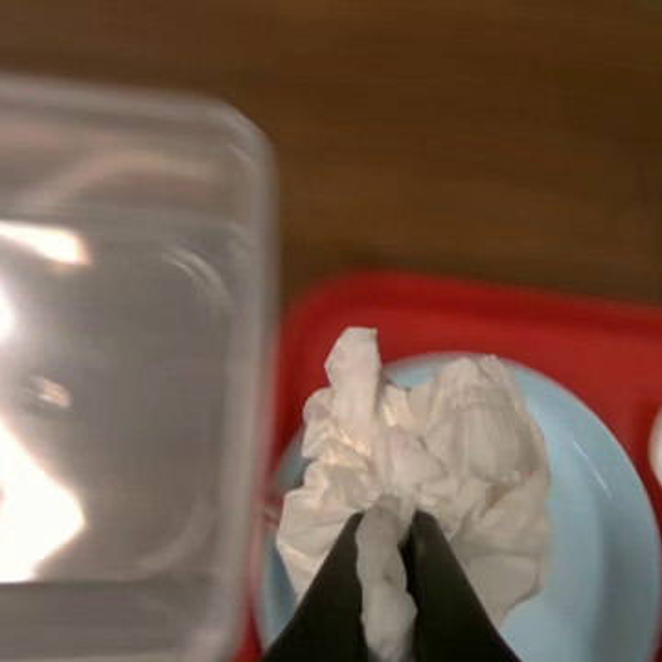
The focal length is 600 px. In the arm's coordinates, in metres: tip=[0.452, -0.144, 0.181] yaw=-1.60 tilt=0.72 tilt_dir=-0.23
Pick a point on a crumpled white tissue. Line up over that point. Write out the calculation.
Crumpled white tissue: pixel (416, 451)
Where the gripper would land: (325, 504)
Gap right in the picture ≈ 0.005 m
Gap up in the picture ≈ 0.015 m
Picture right, in the arm's axes = (cos(yaw), sin(yaw)) = (cos(-1.60), sin(-1.60)) = (-0.029, -1.000)
Picture up, in the arm's axes = (-sin(yaw), cos(yaw)) = (1.000, -0.029)
Move = gap right · picture right + gap up · picture up = 0.005 · (-0.029, -1.000) + 0.015 · (1.000, -0.029) = (0.015, -0.005) m
New position = tip + move = (0.452, -0.144) + (0.015, -0.005) = (0.467, -0.149) m
Distance to move = √(0.015² + (-0.005)²) = 0.016 m
Lined up to begin with (within 0.02 m)? 0.016 < 0.02, so yes
